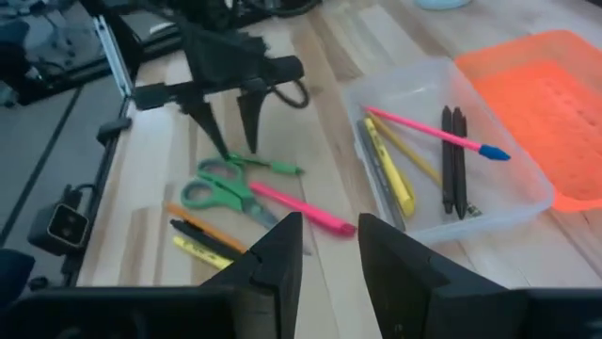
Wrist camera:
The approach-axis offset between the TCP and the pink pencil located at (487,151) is 17.2 centimetres.
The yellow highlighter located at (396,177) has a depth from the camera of 30.6 centimetres.
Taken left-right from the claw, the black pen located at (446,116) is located 14.9 centimetres right.
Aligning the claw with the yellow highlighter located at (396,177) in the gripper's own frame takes 8.3 centimetres right and 5.6 centimetres down.
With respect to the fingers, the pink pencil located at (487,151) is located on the right.
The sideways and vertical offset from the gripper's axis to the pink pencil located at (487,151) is 15.9 centimetres right and 2.4 centimetres down.
